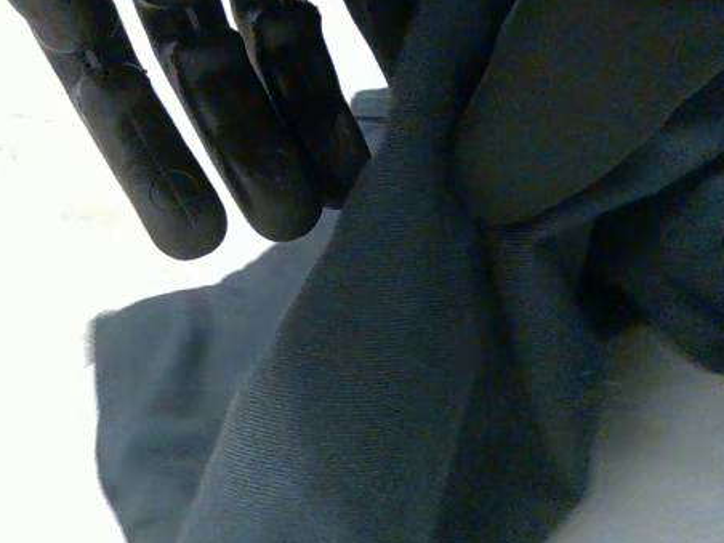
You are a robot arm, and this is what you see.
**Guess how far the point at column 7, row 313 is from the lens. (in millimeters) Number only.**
593

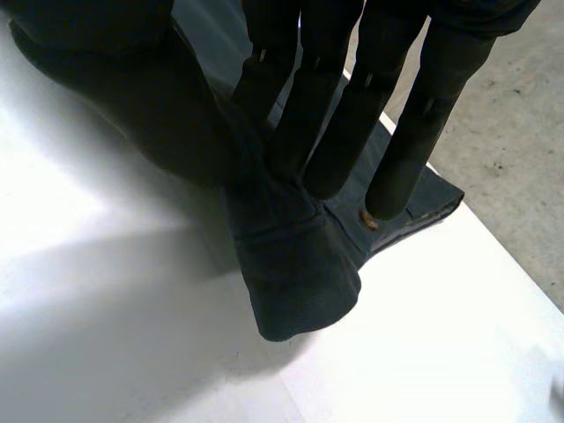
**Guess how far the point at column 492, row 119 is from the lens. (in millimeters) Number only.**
557

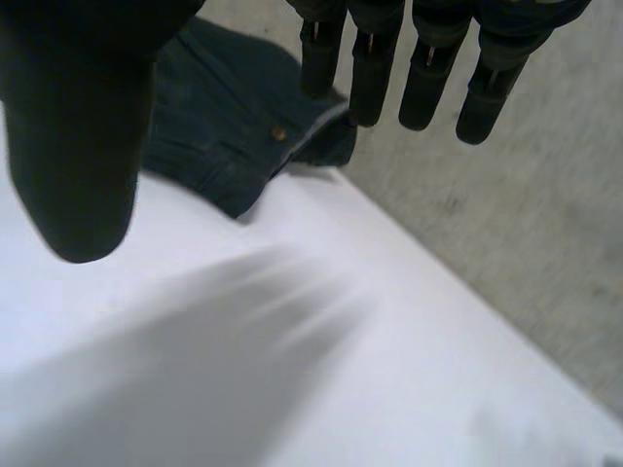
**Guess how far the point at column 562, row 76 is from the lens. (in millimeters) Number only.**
454

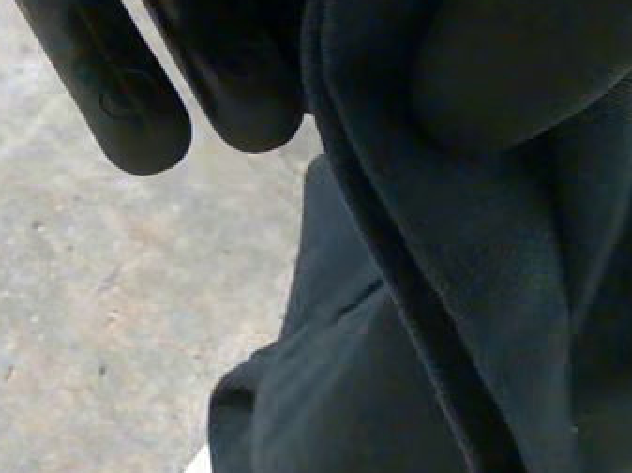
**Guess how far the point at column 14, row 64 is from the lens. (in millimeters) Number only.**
553

